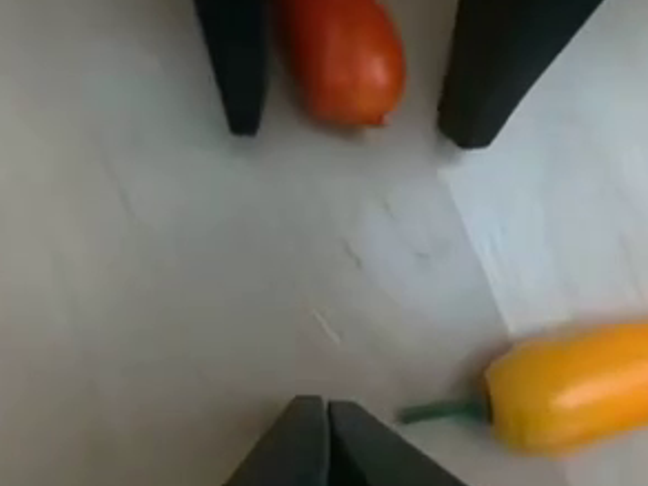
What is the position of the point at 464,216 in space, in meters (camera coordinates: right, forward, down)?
(0.022, 0.115, -0.004)

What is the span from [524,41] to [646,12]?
1.49 inches

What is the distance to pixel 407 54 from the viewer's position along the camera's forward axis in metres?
0.116

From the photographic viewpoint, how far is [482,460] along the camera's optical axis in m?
0.113

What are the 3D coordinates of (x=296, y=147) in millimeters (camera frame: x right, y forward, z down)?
(-5, 113, -15)

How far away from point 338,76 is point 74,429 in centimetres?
6.7

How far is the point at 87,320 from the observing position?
108 mm

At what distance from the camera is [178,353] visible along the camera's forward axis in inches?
4.31

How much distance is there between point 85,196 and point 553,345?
7.4 centimetres

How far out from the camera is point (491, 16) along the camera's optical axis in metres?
0.096

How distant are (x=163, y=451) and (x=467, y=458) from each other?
0.048 meters

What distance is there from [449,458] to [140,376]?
0.050 m

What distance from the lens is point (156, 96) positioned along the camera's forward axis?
4.39 inches

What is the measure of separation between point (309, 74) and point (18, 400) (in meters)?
0.067

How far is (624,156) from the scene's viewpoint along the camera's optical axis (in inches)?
4.65

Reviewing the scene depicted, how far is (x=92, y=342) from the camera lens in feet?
0.355

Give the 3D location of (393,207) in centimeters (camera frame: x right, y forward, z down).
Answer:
(1.1, 11.4, -0.5)

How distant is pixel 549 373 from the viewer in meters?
0.104
